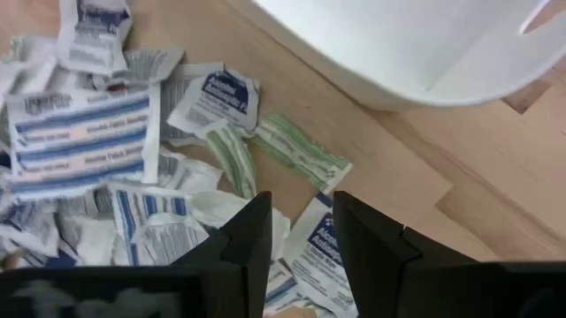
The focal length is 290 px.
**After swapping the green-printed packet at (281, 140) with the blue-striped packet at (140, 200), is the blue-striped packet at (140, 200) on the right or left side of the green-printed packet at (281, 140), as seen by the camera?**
right

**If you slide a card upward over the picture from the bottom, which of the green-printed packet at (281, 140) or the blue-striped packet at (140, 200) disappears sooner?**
the blue-striped packet

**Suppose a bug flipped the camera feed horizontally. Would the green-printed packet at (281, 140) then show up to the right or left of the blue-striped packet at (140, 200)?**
left

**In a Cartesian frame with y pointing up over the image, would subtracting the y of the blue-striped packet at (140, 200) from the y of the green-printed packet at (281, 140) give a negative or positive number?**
positive

